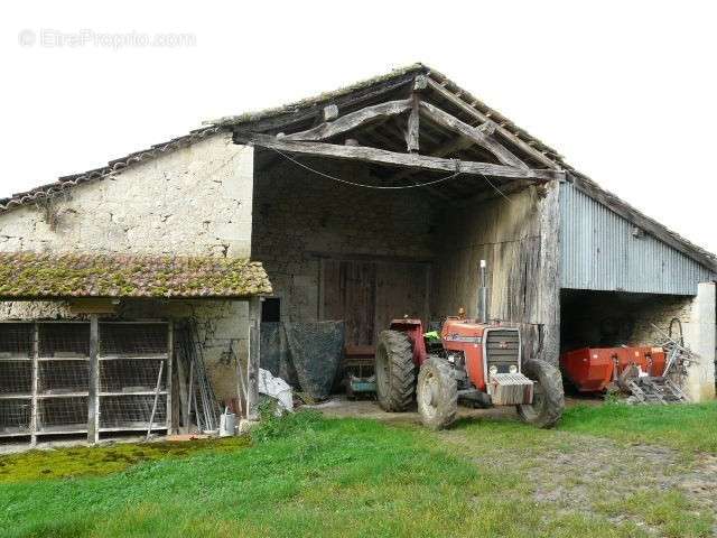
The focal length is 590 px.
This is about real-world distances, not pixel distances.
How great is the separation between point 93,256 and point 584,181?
7884 millimetres

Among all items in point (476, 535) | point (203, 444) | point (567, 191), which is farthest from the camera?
point (567, 191)

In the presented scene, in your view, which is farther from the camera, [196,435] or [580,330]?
[580,330]

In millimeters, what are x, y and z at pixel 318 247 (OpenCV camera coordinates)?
(-887, -487, 13172)

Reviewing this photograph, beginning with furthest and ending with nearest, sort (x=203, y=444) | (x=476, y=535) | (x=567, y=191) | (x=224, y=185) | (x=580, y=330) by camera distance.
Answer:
(x=580, y=330), (x=567, y=191), (x=224, y=185), (x=203, y=444), (x=476, y=535)

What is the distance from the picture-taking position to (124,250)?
319 inches

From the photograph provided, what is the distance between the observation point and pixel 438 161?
941 centimetres

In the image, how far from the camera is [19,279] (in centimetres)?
683

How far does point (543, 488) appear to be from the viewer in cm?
519

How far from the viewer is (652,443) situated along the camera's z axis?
274 inches

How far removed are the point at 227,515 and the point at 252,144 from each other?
5491 mm

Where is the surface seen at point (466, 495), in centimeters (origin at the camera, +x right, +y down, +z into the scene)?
(89, 187, 488)

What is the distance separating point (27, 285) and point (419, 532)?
5.23 m

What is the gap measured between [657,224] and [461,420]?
5.47m

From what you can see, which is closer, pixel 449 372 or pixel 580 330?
pixel 449 372

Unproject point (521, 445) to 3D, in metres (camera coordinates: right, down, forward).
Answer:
(1.86, 2.01, 6.72)

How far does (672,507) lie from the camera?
15.0 feet

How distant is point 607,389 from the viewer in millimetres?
10484

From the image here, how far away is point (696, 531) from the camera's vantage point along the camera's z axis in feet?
13.4

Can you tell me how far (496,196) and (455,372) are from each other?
4.76 metres

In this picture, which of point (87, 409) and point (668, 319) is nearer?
point (87, 409)

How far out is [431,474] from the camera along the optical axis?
211 inches

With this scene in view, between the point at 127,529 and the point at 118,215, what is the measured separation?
497 cm
